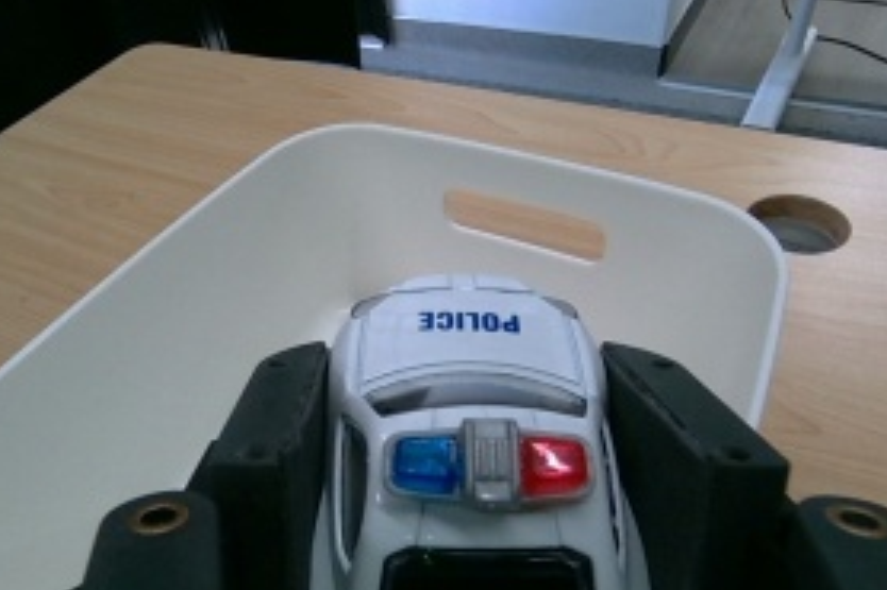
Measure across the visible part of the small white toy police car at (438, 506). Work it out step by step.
Physical span ~ 3.6 cm
Endpoints: (321, 509), (624, 503)
Apparent span = sqrt((624 - 321)**2 + (509 - 503)**2) = 303 px
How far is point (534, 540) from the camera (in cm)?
7.5
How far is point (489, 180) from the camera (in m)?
0.274
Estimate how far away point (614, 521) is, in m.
0.080
